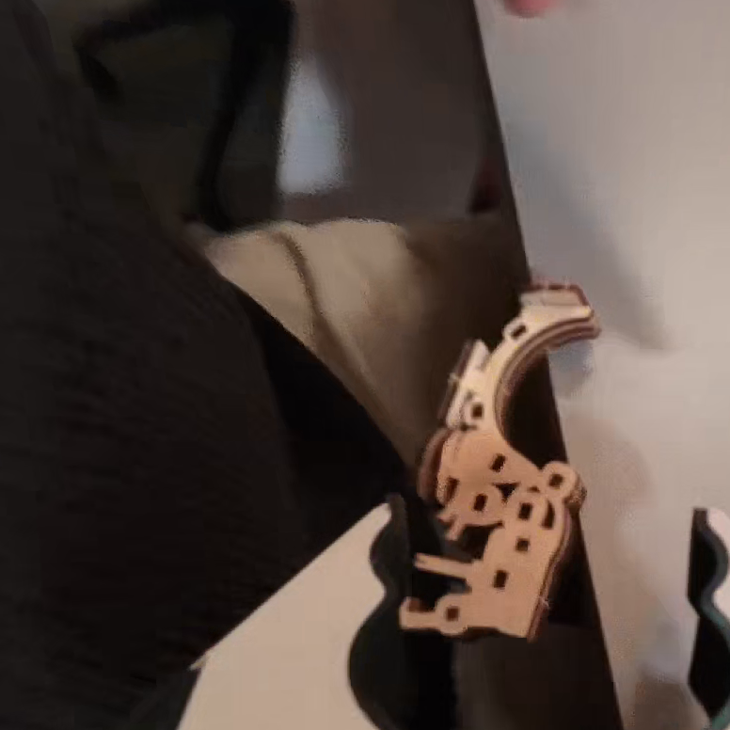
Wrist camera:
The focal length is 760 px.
The spot at 404,691 appears at a camera distance of 15.4 centimeters.
The range from the camera to the spot at 475,721 is 15.6 centimeters.
Measured from the camera, the spot at 202,518 is 16.8 centimeters away.
From the look of it, the spot at 173,518 is 16.0 centimeters from the camera.
The camera depth at the spot at 91,352 is 15.8 centimeters.
